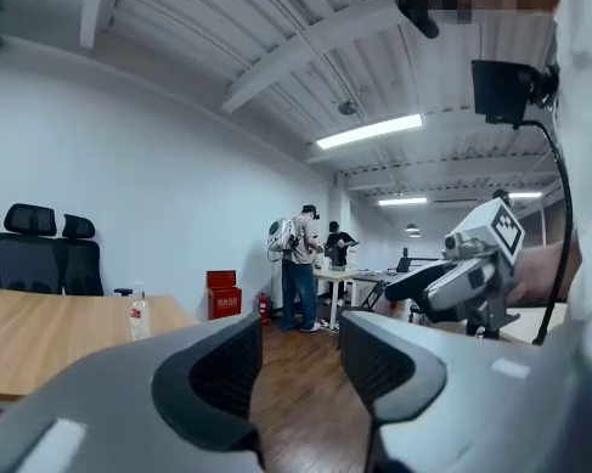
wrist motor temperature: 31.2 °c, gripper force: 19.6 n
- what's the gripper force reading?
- the gripper force is 19.6 n.
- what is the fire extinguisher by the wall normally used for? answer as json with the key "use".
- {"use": "putting out small fires"}
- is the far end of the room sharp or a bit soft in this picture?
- it's a bit soft, without much fine detail.
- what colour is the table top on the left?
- it's a light wood brown.
- I'd like to know which is nearer the camera: the surface at (272, 270) or the red box located at (223, 292). Reply in plain English.
- The red box located at (223, 292).
- Report the depth value at the surface at (299, 139). Use m. Reply in plain English.
- I'd estimate 2.39 m.
